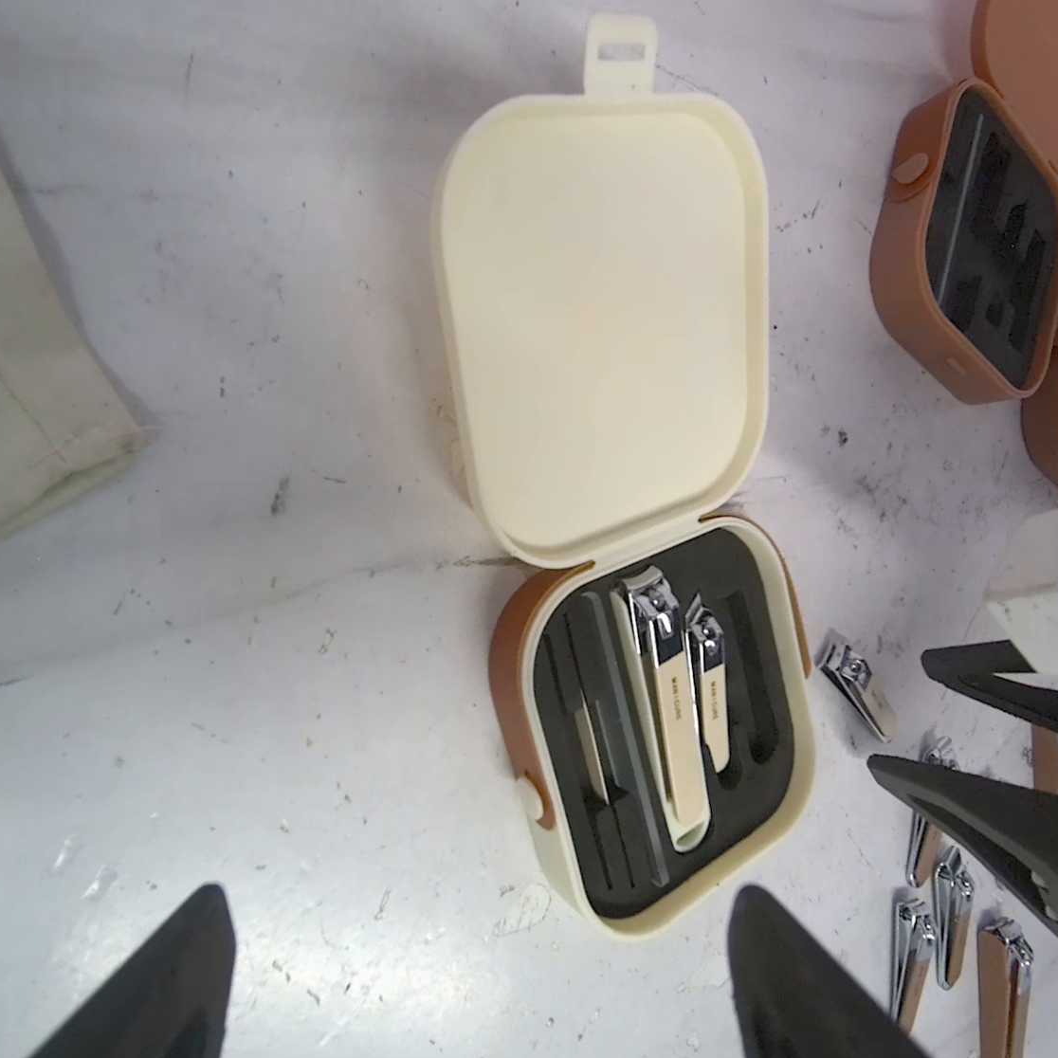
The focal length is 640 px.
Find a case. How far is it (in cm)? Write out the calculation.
Position in the image: (602, 199)
Endpoints: (583, 93), (690, 905)
Apparent span = sqrt((690 - 583)^2 + (905 - 93)^2) = 819 px
Physical span: about 21.9 cm
Depth = focal length * physical span / apparent span = 640 * 21.9 / 819 = 17.1 cm
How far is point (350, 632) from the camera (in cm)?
17.2
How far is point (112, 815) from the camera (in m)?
0.15
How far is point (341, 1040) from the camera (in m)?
0.17
